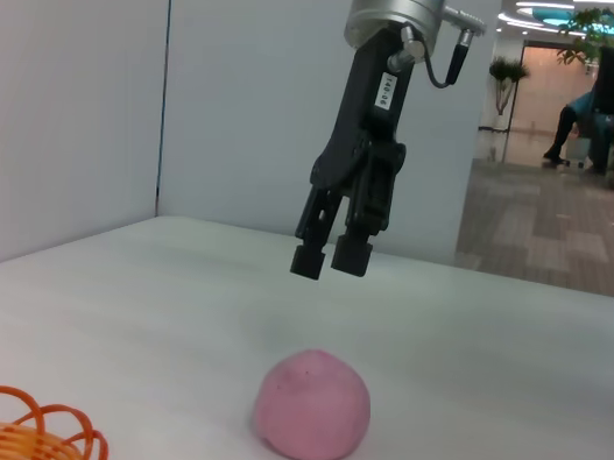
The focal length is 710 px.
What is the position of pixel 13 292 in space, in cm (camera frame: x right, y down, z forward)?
(-23.1, 5.0, 55.7)

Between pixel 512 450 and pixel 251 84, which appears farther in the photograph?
pixel 251 84

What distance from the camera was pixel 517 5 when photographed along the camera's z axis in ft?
15.38

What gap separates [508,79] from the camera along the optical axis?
4.29 meters

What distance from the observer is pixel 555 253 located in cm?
289.1

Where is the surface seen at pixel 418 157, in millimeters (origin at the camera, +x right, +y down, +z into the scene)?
(122, -79, 778)

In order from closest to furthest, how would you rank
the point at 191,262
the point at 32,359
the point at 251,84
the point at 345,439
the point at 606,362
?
the point at 345,439, the point at 32,359, the point at 606,362, the point at 191,262, the point at 251,84

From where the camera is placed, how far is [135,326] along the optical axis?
51.2 centimetres

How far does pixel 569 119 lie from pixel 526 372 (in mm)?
4239

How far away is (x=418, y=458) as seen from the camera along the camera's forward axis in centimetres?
37.8

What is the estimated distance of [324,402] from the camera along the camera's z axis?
1.166ft

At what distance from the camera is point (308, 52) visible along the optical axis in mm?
785

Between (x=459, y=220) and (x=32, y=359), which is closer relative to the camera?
(x=32, y=359)

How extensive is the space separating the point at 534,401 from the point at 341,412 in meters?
0.17

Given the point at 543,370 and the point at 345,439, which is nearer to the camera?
the point at 345,439

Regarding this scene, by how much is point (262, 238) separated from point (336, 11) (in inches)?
10.27

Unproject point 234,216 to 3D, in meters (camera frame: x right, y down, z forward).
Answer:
(-0.086, -0.017, 0.846)

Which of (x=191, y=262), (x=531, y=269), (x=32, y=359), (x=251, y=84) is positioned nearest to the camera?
(x=32, y=359)

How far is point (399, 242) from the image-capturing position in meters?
0.80

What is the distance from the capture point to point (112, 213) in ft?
2.54

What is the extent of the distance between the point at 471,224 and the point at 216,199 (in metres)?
2.57

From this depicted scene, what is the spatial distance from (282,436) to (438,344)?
0.21 metres

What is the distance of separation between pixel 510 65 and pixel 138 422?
424.7 centimetres
